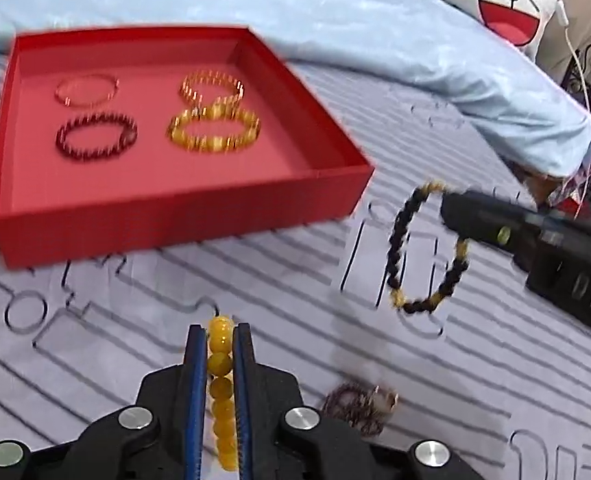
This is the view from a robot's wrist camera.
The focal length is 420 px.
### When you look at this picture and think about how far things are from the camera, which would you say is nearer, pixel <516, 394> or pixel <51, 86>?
pixel <516, 394>

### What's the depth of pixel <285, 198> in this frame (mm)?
263 millimetres

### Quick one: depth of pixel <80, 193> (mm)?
256 millimetres

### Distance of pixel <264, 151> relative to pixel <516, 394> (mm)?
273 millimetres

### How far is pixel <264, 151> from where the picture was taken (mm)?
341 millimetres

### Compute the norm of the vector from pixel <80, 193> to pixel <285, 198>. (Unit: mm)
138 millimetres

